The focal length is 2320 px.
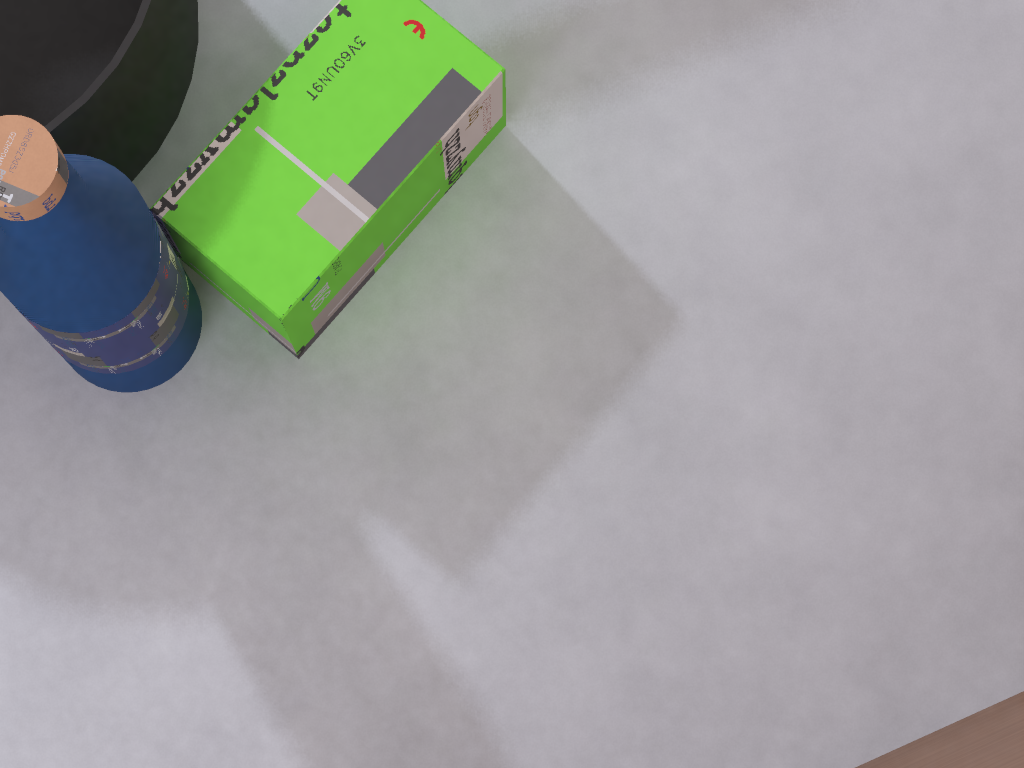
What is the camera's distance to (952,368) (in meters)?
0.95

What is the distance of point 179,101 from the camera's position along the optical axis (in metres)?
0.96

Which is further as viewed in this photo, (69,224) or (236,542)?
(236,542)

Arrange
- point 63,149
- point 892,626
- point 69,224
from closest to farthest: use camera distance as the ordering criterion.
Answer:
1. point 69,224
2. point 63,149
3. point 892,626

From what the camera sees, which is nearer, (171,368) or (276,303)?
(276,303)

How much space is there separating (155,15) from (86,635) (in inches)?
9.77

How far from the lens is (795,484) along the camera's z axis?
94.1cm

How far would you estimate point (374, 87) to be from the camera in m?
0.90

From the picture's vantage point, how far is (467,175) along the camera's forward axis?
0.96 metres

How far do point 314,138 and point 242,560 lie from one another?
0.17 meters

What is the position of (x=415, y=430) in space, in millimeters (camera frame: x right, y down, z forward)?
(-39, 19, 945)

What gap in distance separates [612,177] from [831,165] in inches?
3.59

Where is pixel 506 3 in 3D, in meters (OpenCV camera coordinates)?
(-0.002, -0.160, 0.979)

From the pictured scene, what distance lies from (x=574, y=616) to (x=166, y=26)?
0.28 m

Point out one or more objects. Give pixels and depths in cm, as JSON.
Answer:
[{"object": "box", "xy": [334, 163], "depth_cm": 88.9}]

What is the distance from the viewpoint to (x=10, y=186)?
2.378 ft

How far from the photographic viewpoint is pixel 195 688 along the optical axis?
92.5cm

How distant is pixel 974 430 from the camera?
945 mm
